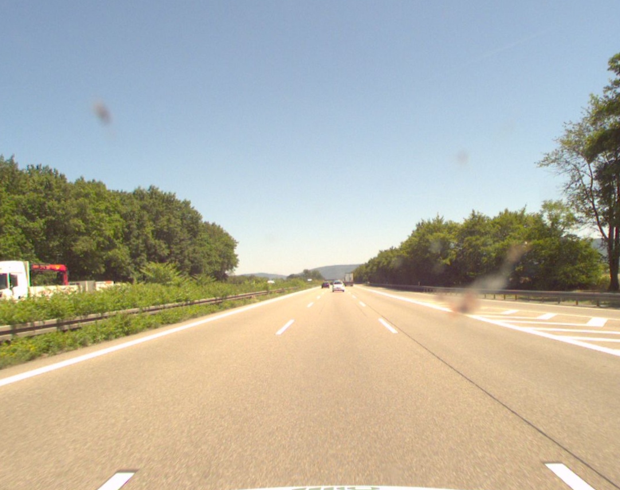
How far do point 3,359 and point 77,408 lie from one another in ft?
16.4

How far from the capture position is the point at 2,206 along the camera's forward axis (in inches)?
2379

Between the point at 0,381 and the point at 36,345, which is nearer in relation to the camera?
the point at 0,381

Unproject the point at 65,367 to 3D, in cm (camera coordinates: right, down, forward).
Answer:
(-452, 227, 1036)

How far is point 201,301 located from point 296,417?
22919 millimetres

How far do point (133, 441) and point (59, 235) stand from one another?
268 feet

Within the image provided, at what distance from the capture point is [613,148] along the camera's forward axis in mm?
38309

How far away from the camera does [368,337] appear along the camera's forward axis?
14.7m

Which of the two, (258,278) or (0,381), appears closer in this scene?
(0,381)

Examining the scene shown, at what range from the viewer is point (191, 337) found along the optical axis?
15.8 meters

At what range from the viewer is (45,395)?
7.70 m

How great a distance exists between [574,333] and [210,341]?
964cm

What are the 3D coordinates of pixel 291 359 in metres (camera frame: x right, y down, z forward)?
(-0.34, 2.24, 10.88)

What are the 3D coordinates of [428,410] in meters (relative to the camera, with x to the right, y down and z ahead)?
(1.39, 1.90, 6.31)

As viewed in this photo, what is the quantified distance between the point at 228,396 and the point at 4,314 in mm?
7046

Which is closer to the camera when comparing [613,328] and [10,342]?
[10,342]

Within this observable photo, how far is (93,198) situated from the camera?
261 ft

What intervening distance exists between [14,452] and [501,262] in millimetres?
61311

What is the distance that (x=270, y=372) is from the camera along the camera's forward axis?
9.35 m

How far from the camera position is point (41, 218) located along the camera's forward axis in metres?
70.8

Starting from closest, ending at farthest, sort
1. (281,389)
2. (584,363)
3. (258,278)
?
1. (281,389)
2. (584,363)
3. (258,278)

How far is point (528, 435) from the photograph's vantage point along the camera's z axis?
5.18 metres

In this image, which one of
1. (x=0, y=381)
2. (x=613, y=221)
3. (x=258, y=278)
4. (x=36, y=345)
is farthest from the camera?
(x=258, y=278)
